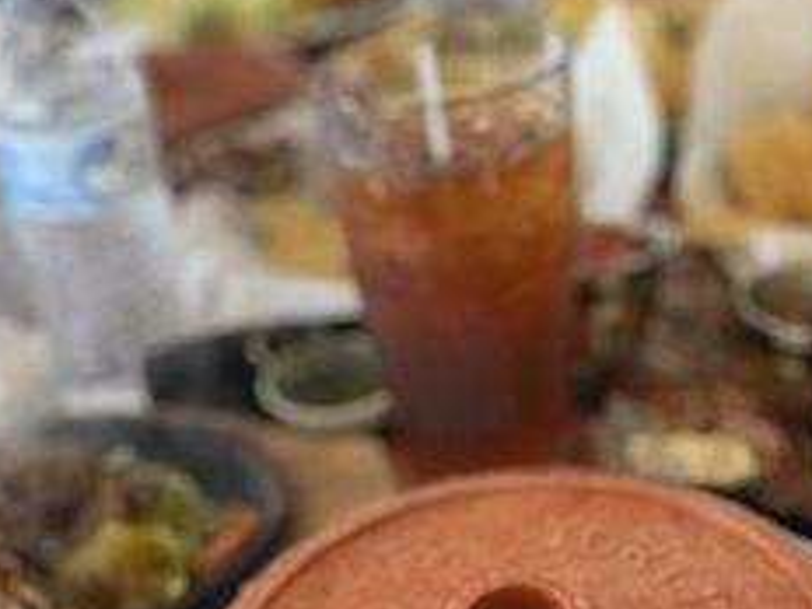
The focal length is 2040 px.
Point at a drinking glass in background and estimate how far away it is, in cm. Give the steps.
Location: (463, 232)
Endpoints: (435, 19), (488, 467)
Size in pixels = √((488 - 435)² + (467 - 19)²) = 451 px
Physical size ≈ 16.4 cm
Distance from the camera = focal length · physical size / size in pixels = 2040 · 16.4 / 451 = 74.2 cm
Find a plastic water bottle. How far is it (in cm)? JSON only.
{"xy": [78, 176], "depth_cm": 77.6}
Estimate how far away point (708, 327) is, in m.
0.852
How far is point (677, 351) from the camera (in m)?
0.839
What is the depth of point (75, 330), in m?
0.848
